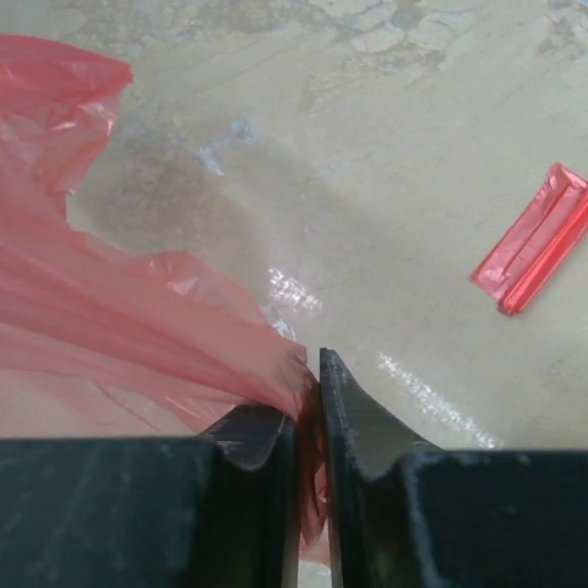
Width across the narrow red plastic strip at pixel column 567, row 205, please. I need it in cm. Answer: 4.2
